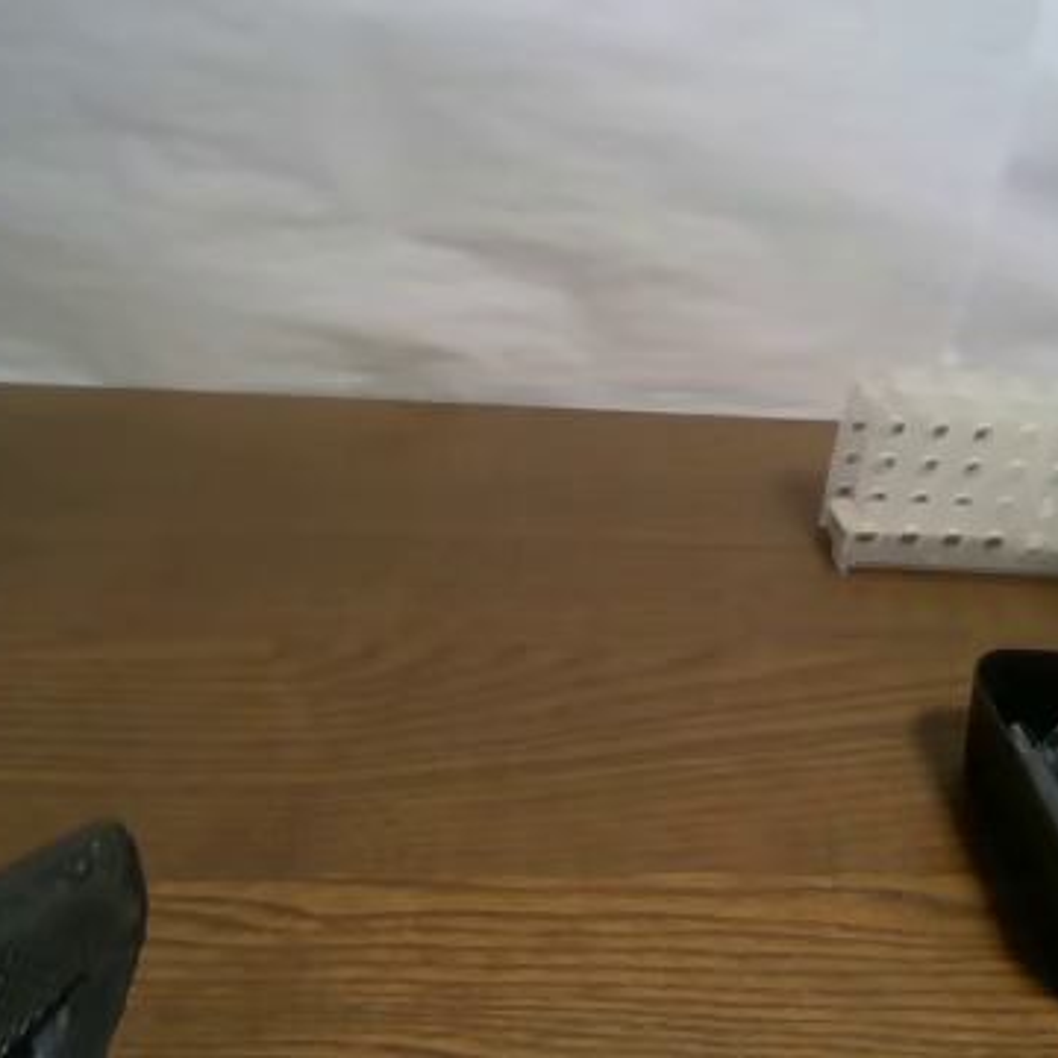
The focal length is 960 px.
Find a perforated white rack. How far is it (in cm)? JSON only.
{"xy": [1003, 474], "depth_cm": 46.8}
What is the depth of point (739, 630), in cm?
43.5
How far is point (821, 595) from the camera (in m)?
0.47
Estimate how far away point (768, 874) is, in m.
0.32
